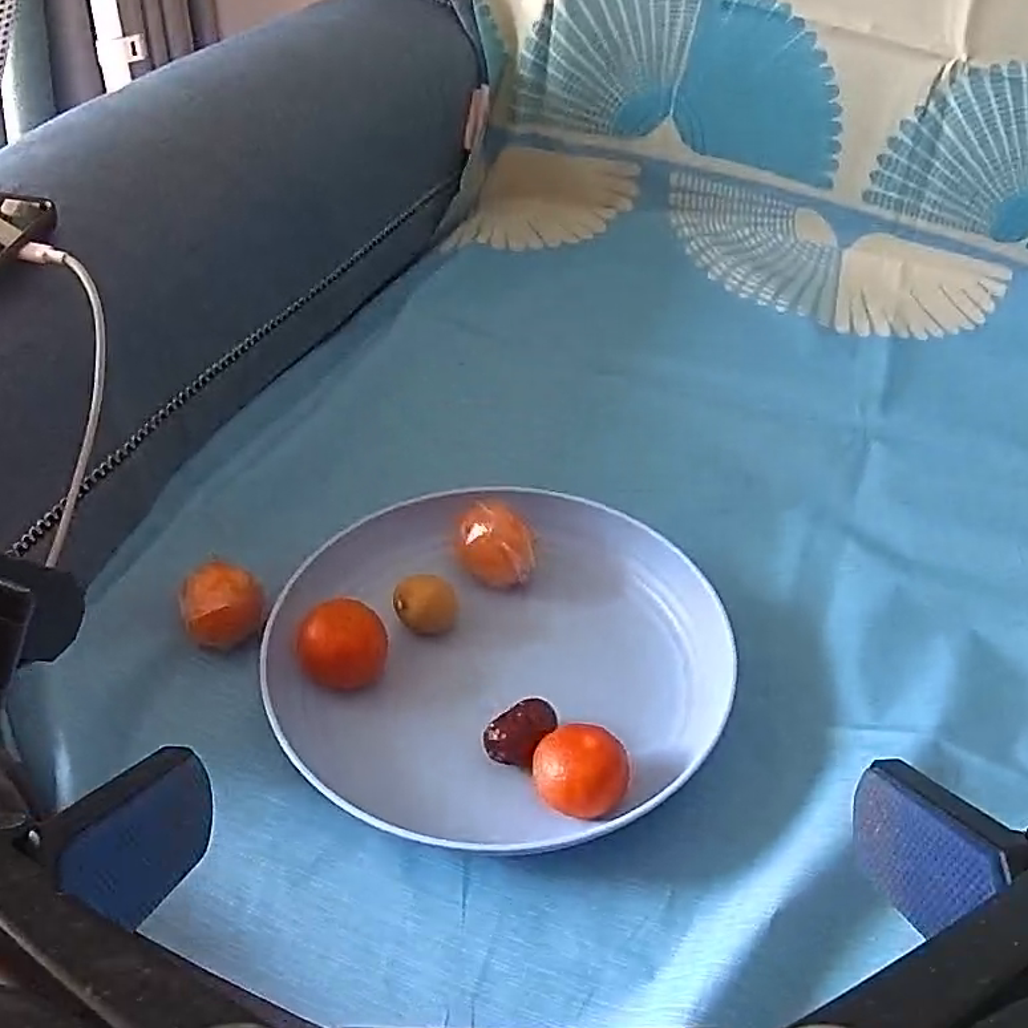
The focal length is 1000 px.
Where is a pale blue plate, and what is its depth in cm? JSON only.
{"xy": [676, 623], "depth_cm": 43.4}
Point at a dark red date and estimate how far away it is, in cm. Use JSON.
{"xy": [517, 732], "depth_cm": 38.2}
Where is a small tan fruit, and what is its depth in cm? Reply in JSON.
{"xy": [427, 603], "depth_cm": 42.9}
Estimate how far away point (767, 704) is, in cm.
41.5
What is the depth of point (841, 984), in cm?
31.8
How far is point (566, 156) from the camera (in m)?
0.756
